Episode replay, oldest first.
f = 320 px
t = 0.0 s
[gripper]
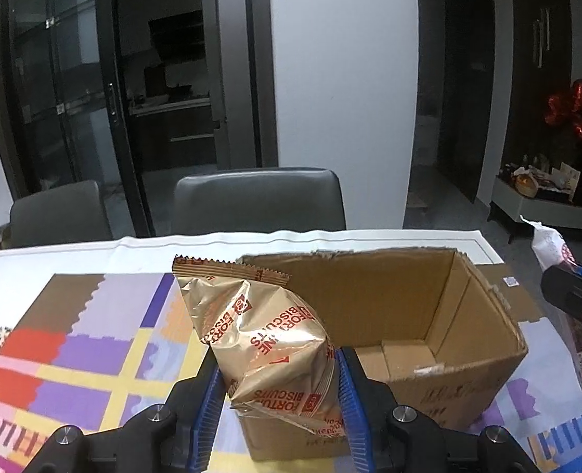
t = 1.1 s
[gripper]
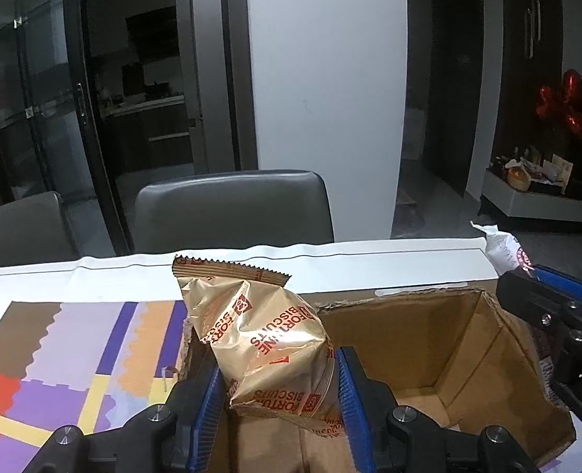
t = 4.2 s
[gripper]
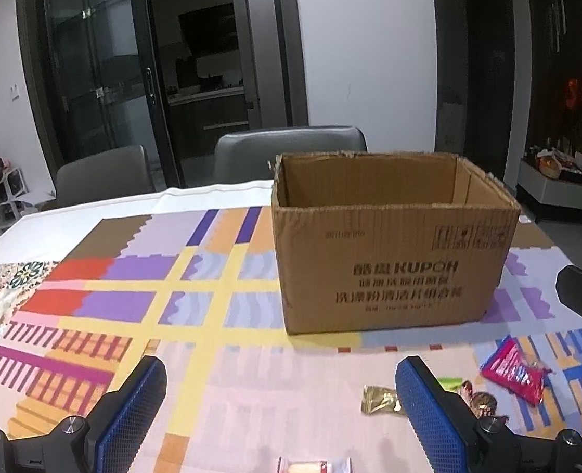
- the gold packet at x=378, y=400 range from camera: 25 cm
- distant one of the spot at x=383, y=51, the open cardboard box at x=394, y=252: the spot at x=383, y=51
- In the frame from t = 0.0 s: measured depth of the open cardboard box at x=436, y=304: 35 cm
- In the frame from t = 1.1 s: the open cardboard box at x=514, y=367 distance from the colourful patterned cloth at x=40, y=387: 52 cm
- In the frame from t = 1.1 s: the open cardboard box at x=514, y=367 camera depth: 18 cm
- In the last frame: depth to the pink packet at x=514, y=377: 23 cm
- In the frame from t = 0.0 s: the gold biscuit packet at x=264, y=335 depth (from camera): 10 cm
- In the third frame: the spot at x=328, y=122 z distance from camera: 137 cm
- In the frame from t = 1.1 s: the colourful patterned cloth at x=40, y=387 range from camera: 29 cm
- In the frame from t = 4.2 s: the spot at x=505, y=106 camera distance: 220 cm
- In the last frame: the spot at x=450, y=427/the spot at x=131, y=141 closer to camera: the spot at x=450, y=427
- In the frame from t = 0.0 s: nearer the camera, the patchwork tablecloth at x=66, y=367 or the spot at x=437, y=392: the spot at x=437, y=392
